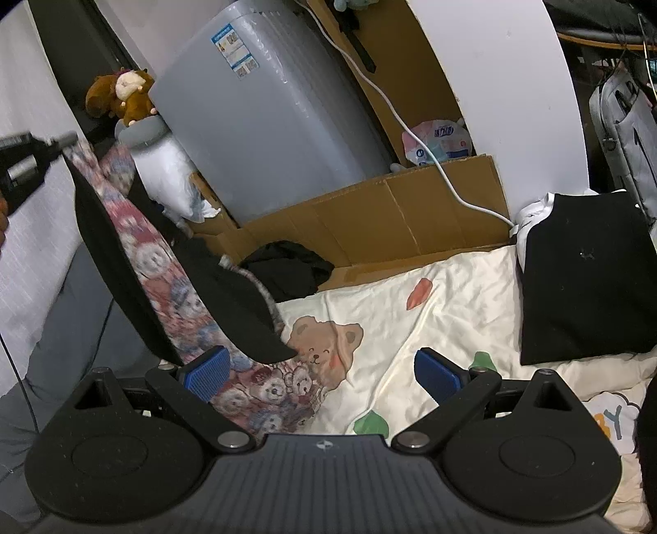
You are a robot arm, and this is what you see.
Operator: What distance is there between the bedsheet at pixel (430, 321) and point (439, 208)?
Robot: 24.0cm
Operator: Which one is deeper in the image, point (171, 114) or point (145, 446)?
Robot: Point (171, 114)
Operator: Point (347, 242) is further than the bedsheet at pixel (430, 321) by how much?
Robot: 25.4cm
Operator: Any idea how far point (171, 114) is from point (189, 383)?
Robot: 94.4cm
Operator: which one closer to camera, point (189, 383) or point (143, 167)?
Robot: Point (189, 383)
